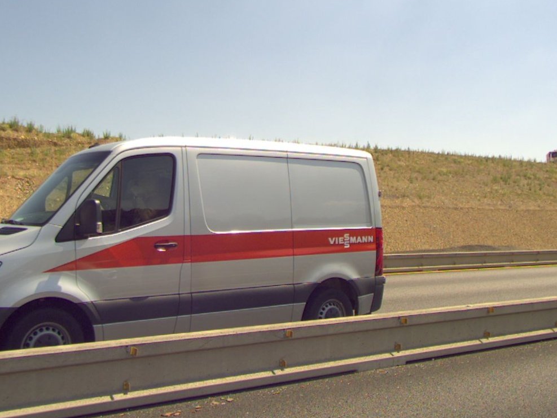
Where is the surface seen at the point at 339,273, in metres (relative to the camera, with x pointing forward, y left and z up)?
(6.60, -0.69, -0.73)

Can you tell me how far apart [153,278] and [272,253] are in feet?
4.63

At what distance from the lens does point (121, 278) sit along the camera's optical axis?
4.97 metres

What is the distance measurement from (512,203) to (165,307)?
70480 millimetres

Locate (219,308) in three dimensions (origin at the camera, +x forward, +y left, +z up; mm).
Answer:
(5618, 603, -970)

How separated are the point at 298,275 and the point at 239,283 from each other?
0.73 meters

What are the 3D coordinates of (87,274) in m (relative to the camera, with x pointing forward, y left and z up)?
(4.84, 1.72, -0.56)

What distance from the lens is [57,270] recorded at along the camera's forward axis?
5.01 metres

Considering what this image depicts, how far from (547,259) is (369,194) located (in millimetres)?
16225

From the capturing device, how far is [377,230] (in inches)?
276

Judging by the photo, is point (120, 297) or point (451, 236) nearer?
point (120, 297)

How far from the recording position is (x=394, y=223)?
7192mm

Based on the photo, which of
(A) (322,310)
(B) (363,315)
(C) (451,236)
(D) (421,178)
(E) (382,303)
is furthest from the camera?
(D) (421,178)

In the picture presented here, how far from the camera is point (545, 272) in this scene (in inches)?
629

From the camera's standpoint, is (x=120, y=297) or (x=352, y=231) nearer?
(x=120, y=297)

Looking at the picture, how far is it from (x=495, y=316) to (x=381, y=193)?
6.35 ft

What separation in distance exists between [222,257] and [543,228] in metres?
66.2

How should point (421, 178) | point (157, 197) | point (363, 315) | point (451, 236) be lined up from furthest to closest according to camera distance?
point (421, 178), point (451, 236), point (363, 315), point (157, 197)

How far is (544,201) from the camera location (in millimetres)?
74088

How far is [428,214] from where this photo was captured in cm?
5743

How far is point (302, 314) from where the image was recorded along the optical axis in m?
6.39

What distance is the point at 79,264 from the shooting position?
4.86m

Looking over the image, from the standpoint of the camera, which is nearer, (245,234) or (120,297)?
(120,297)
